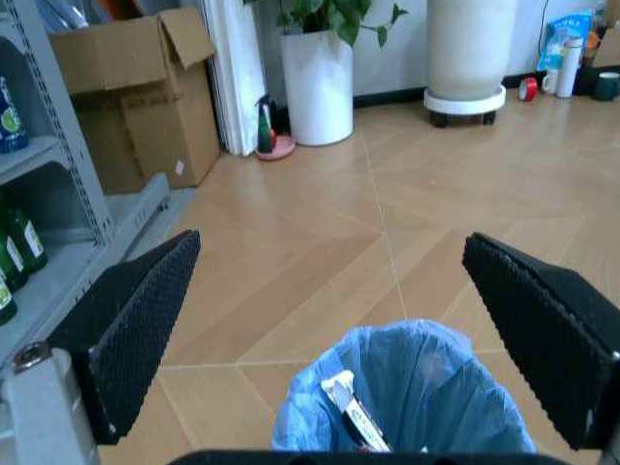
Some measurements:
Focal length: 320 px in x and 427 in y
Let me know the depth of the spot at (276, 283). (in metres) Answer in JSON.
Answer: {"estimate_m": 0.939}
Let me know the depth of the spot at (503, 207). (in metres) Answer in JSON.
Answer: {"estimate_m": 1.086}
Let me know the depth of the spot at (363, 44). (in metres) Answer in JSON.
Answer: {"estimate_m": 2.031}
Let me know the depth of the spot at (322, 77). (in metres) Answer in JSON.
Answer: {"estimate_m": 1.590}
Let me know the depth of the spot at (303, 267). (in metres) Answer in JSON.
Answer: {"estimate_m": 0.983}
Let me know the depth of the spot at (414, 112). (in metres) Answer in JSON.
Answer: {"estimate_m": 1.943}
